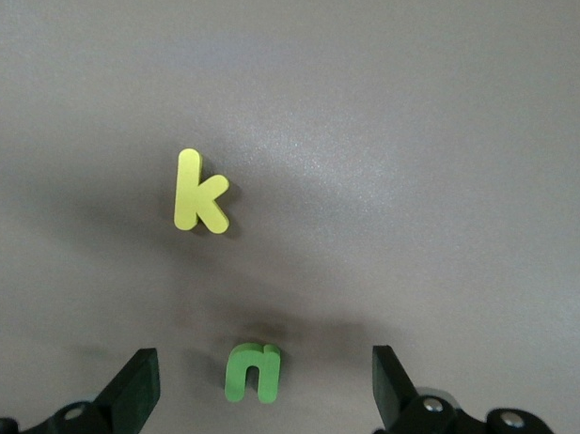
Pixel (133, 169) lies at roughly one hundred fifty-three millimetres from the camera.
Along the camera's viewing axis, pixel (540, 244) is one hundred seventy-two millimetres out.
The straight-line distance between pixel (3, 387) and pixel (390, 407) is one hundred sixty millimetres.
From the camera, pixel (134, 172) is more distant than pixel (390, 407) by thirty-three millimetres.
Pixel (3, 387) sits one hundred fifty-four millimetres from the camera.
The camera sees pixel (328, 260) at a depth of one hundred sixty-three millimetres.
